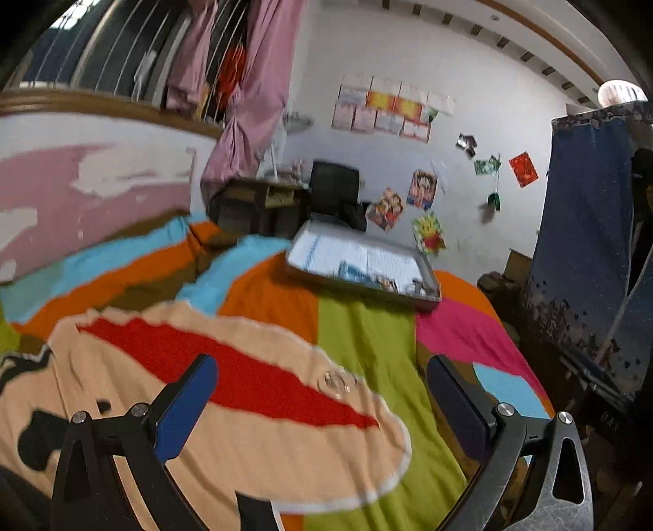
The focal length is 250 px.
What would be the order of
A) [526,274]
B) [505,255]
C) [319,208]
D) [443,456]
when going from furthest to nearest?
[505,255], [319,208], [526,274], [443,456]

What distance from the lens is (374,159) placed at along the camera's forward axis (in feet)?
7.044

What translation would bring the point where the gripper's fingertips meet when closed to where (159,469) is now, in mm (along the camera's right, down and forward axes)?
(-41, 12, -91)

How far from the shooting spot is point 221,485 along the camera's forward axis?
16.5 cm

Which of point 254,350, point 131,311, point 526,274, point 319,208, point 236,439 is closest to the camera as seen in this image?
point 236,439

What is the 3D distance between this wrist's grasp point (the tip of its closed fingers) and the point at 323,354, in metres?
0.279

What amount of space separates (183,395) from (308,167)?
8.129ft

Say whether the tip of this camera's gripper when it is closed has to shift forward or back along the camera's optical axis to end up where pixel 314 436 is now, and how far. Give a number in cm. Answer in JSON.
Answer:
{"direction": "forward", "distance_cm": 12.3}

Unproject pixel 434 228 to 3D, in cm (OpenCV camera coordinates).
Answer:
(108.9, -54.5, 224.1)

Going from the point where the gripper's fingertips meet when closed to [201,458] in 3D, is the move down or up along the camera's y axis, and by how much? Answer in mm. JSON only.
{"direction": "down", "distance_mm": 137}

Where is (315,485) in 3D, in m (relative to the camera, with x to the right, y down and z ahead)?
(-0.008, 0.204, 0.195)

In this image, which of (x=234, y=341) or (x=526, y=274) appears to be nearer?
(x=234, y=341)

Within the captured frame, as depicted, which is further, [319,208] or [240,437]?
[319,208]

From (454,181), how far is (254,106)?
1898 millimetres

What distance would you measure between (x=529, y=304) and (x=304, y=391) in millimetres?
1348

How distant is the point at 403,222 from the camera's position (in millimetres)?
2286

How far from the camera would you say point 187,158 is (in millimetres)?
1022

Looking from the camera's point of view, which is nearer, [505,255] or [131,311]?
[131,311]

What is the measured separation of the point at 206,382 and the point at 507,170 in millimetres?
2917

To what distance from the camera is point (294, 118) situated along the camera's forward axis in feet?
6.752

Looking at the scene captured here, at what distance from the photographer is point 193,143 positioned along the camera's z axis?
1020 mm

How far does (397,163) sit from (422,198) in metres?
0.404

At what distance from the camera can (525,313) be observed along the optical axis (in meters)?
1.040

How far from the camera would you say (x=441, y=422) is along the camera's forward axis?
0.980 ft

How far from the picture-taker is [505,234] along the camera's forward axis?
2091mm

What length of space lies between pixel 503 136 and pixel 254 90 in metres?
2.406

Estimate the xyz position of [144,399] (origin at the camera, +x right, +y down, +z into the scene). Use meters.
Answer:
(-0.207, 0.134, 0.213)
